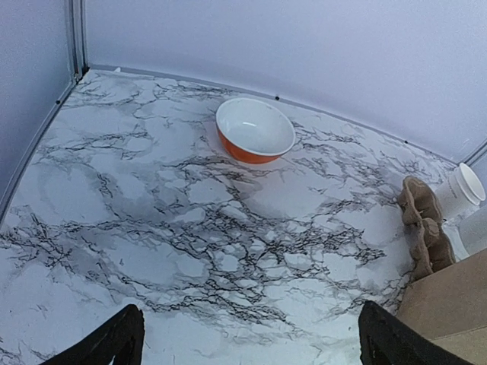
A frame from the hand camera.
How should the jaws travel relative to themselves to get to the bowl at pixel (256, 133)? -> Head 0.010 metres right, 0.000 metres up and 0.328 metres forward.
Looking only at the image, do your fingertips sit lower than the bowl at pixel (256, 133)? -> Yes.
